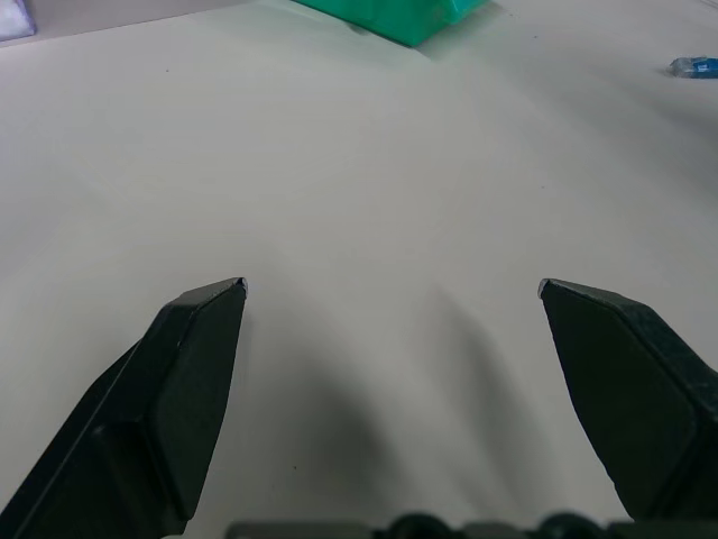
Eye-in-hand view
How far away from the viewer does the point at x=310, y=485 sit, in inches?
4.2

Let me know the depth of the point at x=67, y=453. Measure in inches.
2.2

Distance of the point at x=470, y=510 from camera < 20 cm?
Yes

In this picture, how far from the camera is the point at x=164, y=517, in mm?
67

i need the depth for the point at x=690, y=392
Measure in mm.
60

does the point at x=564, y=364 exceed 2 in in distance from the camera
Yes

